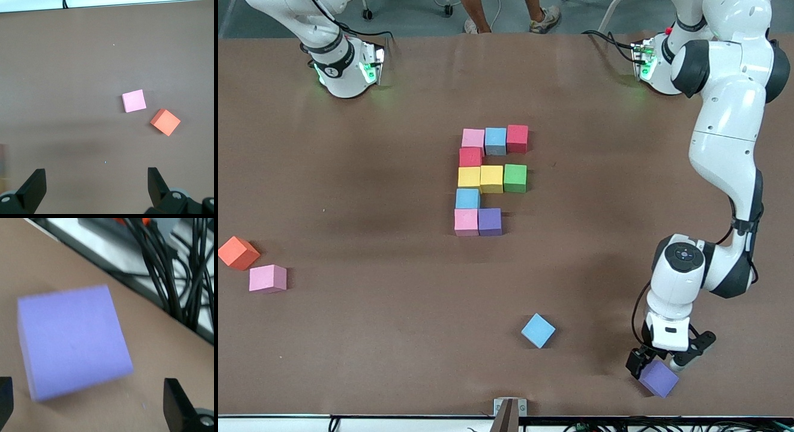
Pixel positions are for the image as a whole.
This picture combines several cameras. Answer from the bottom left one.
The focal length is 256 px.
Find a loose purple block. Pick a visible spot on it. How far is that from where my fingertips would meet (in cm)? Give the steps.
Where the fingertips would meet: at (88, 392), depth ≈ 16.4 cm
Loose purple block: at (72, 338), depth ≈ 15.5 cm
Ahead = object depth - fingertip depth = 15.5 - 16.4 = -0.9 cm
Right of the fingertips ≈ -0.9 cm
Down from the fingertips ≈ -3.6 cm
Straight-line distance = √(ahead² + right² + down²) = √((-0.9)² + (-0.9)² + (-3.6)²) = 3.8 cm
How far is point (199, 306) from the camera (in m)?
0.27
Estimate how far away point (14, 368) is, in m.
0.20
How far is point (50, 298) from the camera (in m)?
0.16
